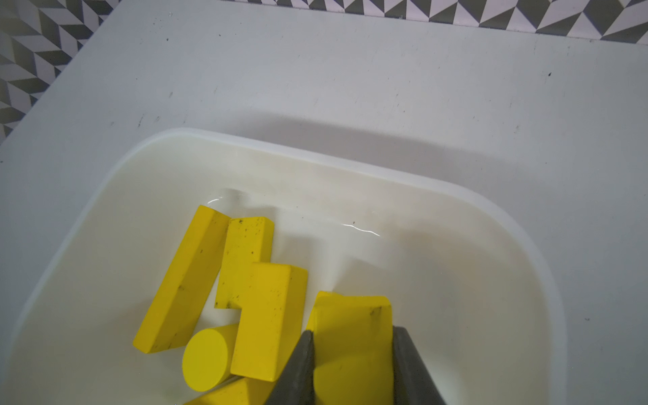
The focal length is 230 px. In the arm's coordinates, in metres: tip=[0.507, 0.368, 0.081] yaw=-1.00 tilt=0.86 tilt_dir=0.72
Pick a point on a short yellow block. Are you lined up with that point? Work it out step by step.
Short yellow block: pixel (354, 312)
Spot straight below the gripper: (348, 340)
Error right in the picture ≈ 0.005 m
Error up in the picture ≈ 0.011 m
Picture right, in the arm's axes = (cos(yaw), sin(yaw)) = (cos(-1.00), sin(-1.00)) = (0.540, -0.841)
Picture up, in the arm's axes = (-sin(yaw), cos(yaw)) = (0.841, 0.540)
Move = error right × picture right + error up × picture up = 0.005 × (0.540, -0.841) + 0.011 × (0.841, 0.540) = (0.012, 0.002) m
Goal = tip + move = (0.507, 0.368) + (0.012, 0.002) = (0.519, 0.370) m
Length of the move = √(0.012² + 0.002²) = 0.012 m
Lined up (within 0.02 m)? 0.012 < 0.02, so yes
